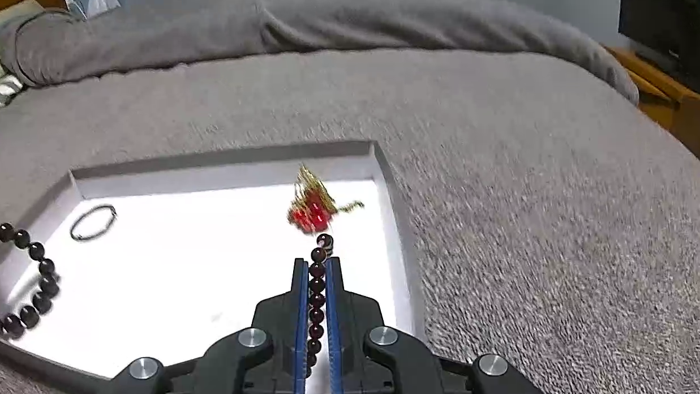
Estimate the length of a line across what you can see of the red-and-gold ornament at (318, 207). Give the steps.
Real size ≈ 3.1 cm
Opposite edges: (303, 231), (328, 193)
Apparent size = sqrt((328 - 303)^2 + (231 - 193)^2) = 45 px
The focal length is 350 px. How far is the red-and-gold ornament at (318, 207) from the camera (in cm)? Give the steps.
Depth = focal length * real size / apparent size = 350 * 3.1 / 45 = 24.1 cm
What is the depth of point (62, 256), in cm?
22.9
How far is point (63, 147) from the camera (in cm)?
43.1
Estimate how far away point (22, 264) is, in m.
0.211
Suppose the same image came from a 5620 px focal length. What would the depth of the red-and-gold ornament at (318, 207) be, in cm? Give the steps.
Depth = focal length * real size / apparent size = 5620 * 3.1 / 45 = 387.2 cm
